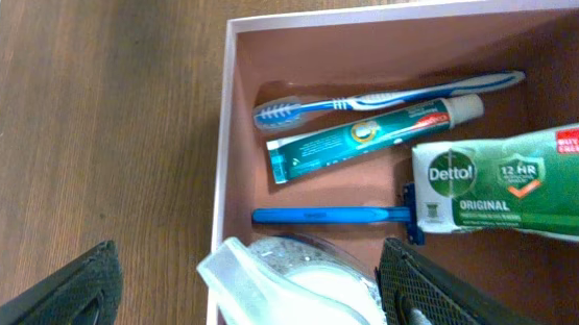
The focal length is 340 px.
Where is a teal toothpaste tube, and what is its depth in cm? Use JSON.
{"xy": [306, 152], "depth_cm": 25.2}
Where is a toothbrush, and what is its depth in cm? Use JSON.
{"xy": [278, 115], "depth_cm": 26.0}
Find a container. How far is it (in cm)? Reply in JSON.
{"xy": [338, 53], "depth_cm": 23.0}
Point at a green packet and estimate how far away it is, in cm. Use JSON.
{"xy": [505, 182], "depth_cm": 18.2}
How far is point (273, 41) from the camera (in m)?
0.218
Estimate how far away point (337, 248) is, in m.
0.241
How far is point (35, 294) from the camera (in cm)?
6.5
